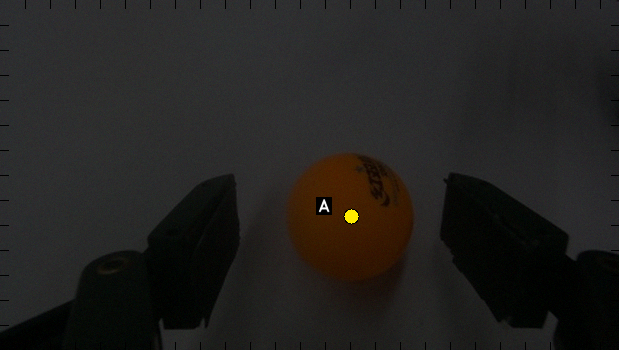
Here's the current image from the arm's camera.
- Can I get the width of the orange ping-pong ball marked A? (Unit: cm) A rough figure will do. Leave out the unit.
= 4
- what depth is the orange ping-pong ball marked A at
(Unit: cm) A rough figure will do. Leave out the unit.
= 8
